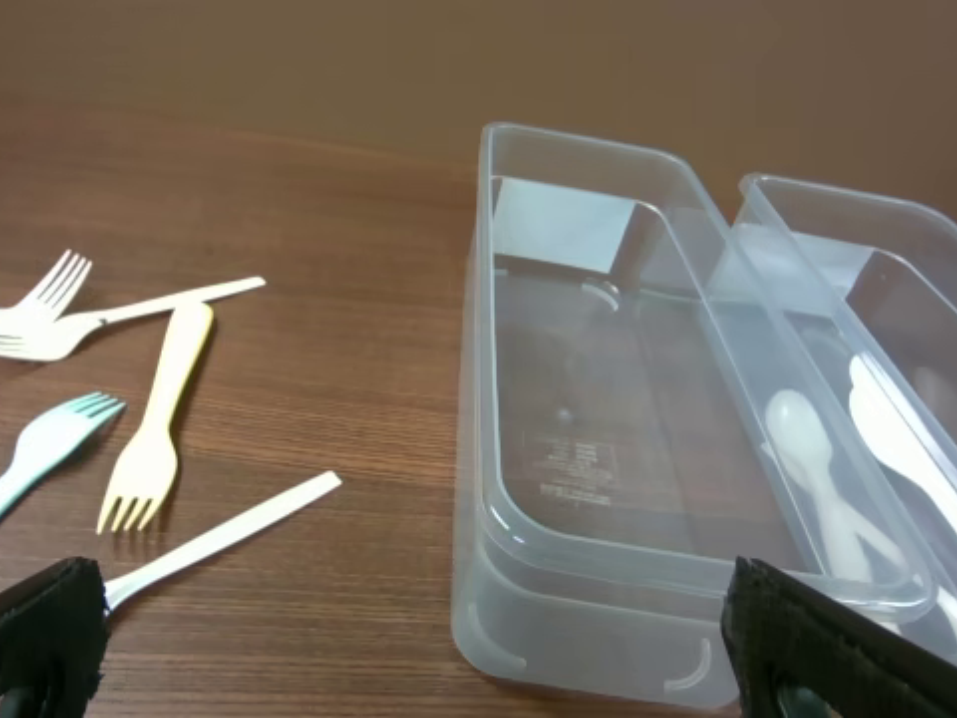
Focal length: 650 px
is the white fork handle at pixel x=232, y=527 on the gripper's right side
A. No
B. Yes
A. No

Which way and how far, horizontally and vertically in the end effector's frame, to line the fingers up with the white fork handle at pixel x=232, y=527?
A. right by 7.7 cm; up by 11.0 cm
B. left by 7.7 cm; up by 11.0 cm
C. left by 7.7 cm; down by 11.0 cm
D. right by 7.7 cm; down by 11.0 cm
C. left by 7.7 cm; down by 11.0 cm

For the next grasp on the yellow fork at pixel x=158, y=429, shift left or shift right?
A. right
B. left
B. left

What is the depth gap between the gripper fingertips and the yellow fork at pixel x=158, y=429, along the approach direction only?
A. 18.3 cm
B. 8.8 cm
A. 18.3 cm

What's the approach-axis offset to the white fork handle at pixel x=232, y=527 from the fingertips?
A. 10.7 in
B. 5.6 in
B. 5.6 in

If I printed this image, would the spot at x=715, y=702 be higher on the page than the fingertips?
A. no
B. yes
A. no

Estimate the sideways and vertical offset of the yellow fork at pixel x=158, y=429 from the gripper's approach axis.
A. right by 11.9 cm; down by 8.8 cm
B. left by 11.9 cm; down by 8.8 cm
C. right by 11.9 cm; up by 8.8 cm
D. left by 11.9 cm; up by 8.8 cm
B. left by 11.9 cm; down by 8.8 cm

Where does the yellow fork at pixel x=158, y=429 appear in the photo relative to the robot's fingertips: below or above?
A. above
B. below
A. above

